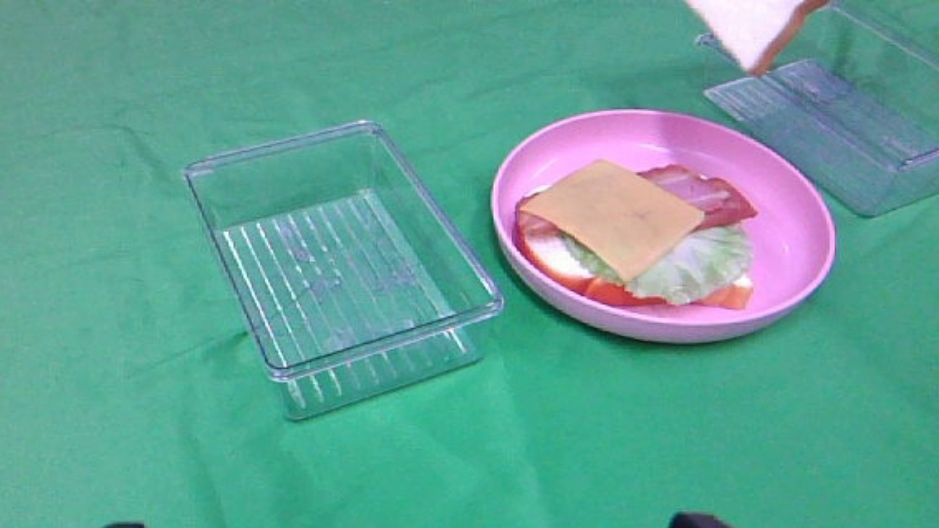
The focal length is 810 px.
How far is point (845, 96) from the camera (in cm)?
65.6
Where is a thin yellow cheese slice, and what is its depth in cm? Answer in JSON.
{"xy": [610, 207], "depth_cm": 51.0}
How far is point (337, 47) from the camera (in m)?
0.706
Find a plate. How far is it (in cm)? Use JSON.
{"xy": [790, 232], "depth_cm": 53.0}
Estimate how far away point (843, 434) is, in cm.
44.2
